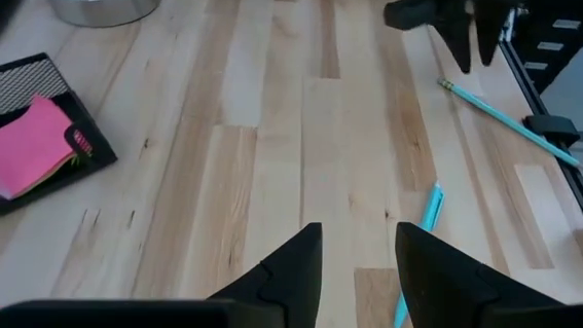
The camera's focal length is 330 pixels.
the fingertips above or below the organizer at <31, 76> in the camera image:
below
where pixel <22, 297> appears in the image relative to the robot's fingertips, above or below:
below
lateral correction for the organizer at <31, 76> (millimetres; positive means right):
-276
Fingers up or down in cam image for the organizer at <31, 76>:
up
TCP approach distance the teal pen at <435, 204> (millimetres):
183
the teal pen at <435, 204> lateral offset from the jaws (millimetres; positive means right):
+85
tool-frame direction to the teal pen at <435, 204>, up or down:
down
